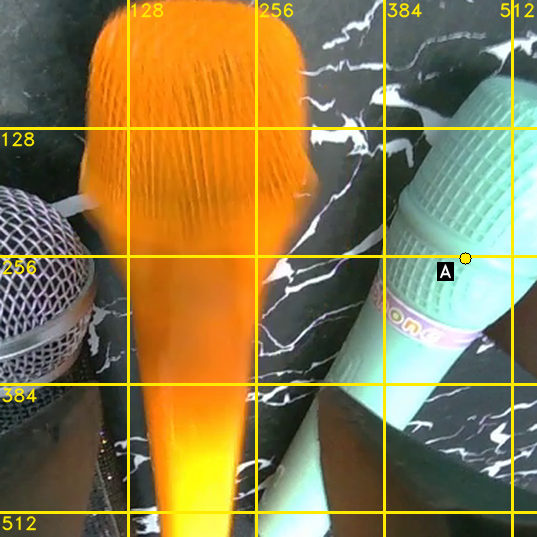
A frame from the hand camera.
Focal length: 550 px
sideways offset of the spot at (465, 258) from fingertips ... 6.9 cm to the right
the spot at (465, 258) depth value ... 14.7 cm
